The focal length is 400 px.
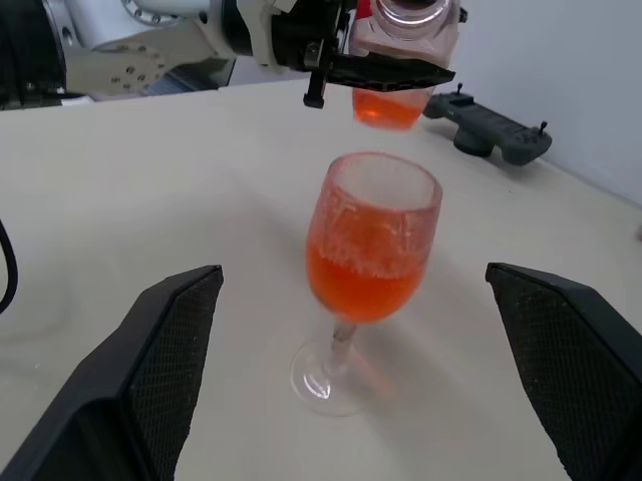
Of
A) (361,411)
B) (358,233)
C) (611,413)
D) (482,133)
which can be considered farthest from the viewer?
(482,133)

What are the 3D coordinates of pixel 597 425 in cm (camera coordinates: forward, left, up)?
(6.4, -4.6, -3.1)

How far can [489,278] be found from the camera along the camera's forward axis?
105 millimetres

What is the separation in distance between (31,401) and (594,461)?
31.0 cm

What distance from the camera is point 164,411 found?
0.067 meters

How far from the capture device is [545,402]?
0.078 metres

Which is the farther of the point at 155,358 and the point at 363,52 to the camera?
the point at 363,52

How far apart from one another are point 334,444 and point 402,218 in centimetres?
16.0

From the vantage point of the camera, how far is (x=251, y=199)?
46.7cm

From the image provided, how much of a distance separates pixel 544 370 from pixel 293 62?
8.93 inches

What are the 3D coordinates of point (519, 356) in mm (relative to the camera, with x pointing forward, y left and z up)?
(89, -46, -26)

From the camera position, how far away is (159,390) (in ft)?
0.215

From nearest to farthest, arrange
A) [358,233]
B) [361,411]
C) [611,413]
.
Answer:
[611,413] → [358,233] → [361,411]

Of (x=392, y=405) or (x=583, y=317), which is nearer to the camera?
(x=583, y=317)

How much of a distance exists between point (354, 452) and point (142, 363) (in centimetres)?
23.5

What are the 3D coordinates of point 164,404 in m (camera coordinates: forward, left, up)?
(0.067, 0.026, -0.028)

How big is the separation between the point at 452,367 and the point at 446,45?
23.7 cm

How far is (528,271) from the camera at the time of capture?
0.301ft

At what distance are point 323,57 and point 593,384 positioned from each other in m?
0.222

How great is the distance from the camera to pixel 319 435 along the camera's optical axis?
262mm

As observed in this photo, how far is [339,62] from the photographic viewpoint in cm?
23.9

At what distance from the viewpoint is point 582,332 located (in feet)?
0.225

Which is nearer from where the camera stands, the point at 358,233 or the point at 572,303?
the point at 572,303
